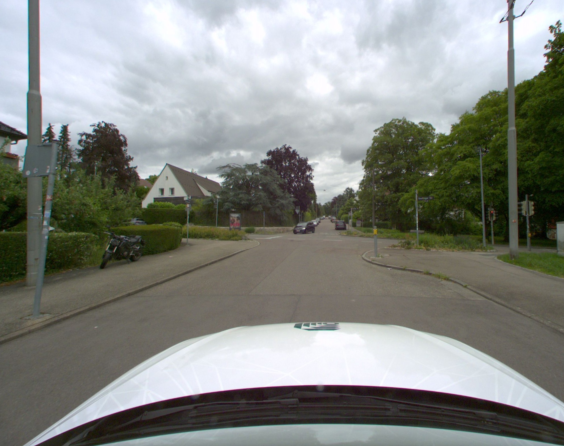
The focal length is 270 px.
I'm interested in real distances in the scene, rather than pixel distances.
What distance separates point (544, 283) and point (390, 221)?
1699 inches

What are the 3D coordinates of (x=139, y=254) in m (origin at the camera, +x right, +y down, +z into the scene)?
(-5.26, 1.16, 11.01)

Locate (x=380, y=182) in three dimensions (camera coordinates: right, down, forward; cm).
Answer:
(1449, -588, 3847)

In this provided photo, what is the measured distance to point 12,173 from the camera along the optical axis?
10310 mm

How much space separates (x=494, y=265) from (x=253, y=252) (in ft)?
32.4

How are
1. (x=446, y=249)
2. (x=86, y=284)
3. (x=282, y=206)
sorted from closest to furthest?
1. (x=86, y=284)
2. (x=446, y=249)
3. (x=282, y=206)

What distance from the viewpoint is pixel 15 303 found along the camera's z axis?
5.77m

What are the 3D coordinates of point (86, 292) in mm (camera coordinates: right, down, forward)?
(-4136, 1465, 6452)

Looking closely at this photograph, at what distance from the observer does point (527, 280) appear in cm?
578

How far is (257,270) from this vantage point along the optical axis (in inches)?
338

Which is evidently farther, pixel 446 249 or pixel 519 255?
pixel 446 249

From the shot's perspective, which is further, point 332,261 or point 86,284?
point 332,261

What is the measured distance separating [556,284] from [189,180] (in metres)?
55.7

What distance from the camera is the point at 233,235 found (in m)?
22.0

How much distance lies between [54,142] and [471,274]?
9386 mm

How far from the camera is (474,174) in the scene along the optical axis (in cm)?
2490

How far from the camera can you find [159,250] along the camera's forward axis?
13466 millimetres

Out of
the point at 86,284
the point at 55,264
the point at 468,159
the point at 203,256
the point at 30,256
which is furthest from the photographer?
the point at 468,159

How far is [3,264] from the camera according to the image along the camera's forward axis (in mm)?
7515

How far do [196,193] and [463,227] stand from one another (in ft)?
152

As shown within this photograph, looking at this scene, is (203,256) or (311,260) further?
(203,256)

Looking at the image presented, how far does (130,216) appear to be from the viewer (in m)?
16.9

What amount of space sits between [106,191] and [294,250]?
983 cm
